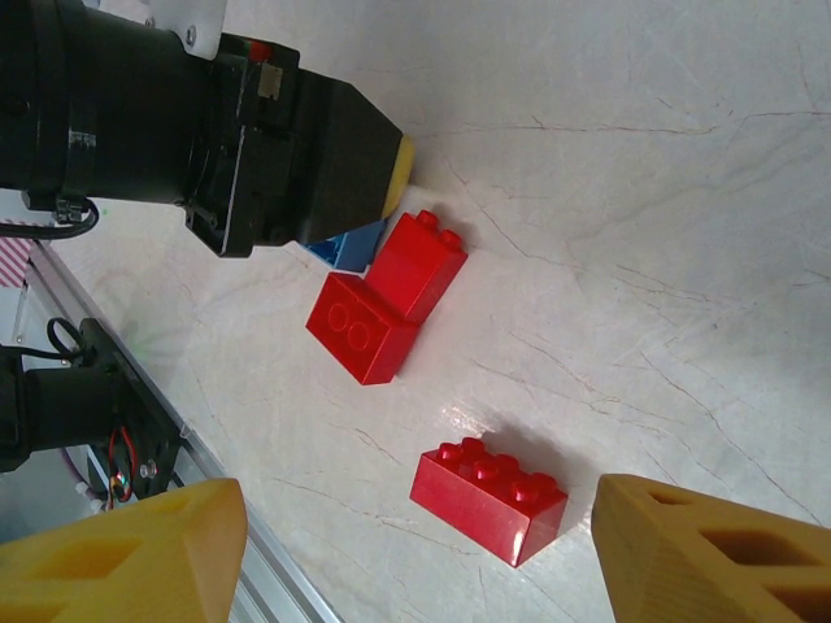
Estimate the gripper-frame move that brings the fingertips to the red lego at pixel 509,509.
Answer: Right 0.032 m, down 0.061 m and forward 0.055 m
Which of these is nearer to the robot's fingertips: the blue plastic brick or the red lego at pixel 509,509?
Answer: The red lego
